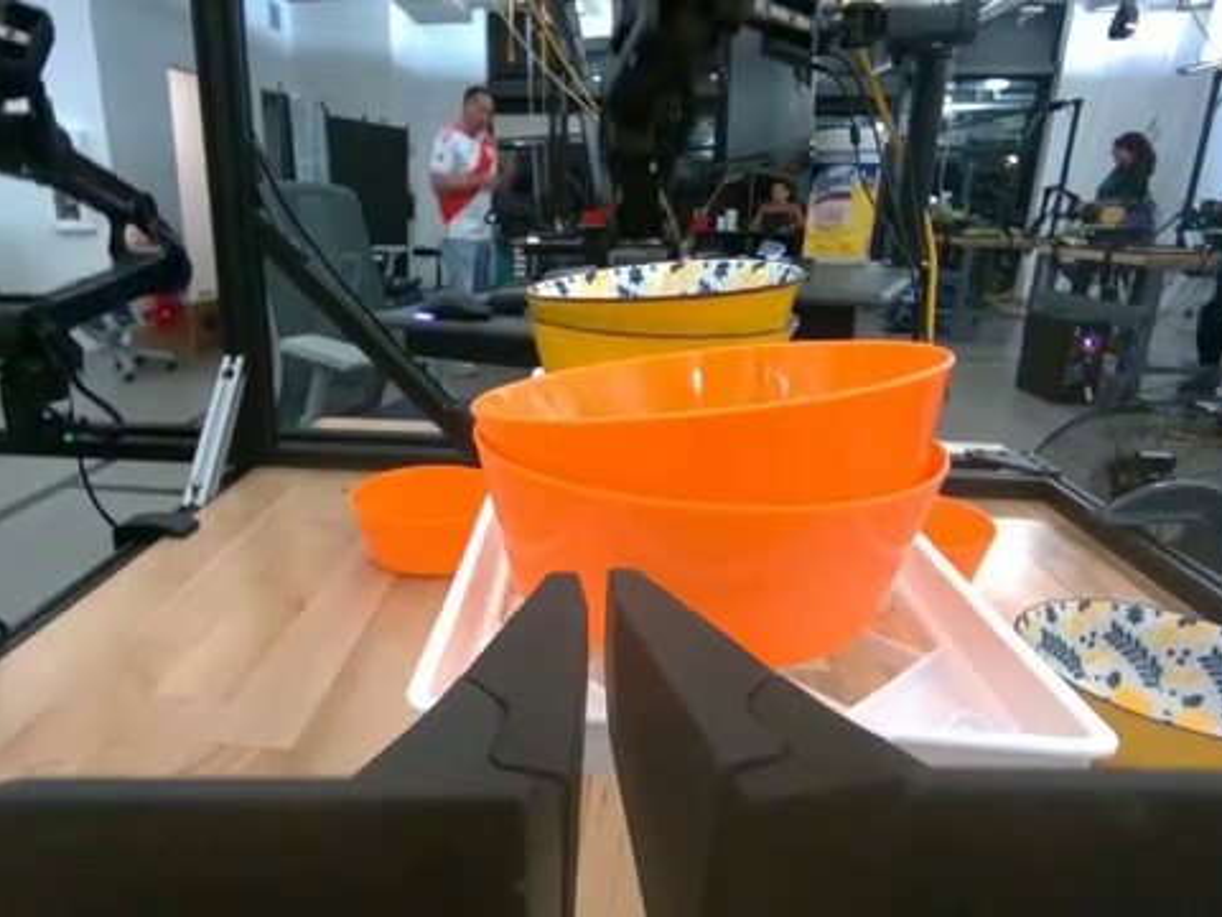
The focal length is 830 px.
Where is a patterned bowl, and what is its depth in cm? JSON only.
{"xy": [1172, 671], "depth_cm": 40.7}
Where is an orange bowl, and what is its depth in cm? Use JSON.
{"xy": [765, 421], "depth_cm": 15.7}
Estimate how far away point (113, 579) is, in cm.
56.3
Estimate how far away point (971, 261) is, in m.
5.37
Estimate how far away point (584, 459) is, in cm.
17.0
